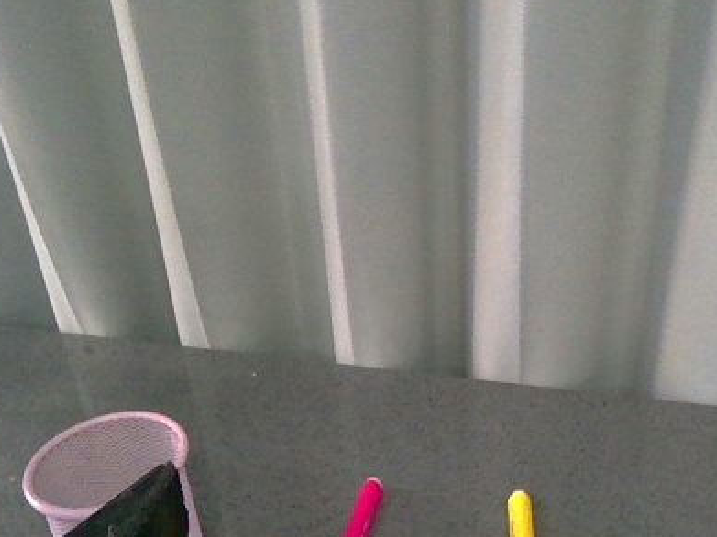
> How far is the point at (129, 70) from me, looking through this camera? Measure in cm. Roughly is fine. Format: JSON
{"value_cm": 60}
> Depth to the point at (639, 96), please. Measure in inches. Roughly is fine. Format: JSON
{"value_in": 21}
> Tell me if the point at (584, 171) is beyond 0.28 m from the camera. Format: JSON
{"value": true}
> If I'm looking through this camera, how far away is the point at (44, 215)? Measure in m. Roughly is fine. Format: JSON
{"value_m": 0.71}
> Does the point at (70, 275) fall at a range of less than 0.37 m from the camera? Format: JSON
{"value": false}
